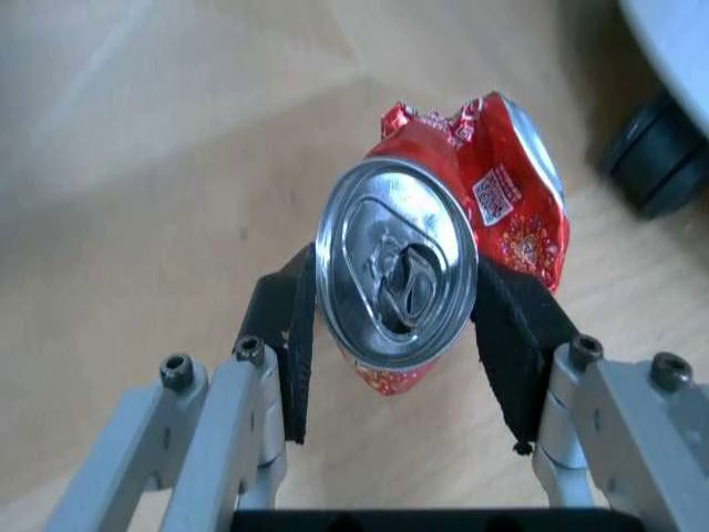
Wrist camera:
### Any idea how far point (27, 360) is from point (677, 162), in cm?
37.9cm

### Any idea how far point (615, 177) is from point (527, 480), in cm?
16.3cm

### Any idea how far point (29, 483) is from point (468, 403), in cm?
22.8cm

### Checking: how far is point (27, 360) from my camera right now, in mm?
197mm

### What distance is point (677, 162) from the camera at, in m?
0.200m

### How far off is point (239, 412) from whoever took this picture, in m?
0.073m

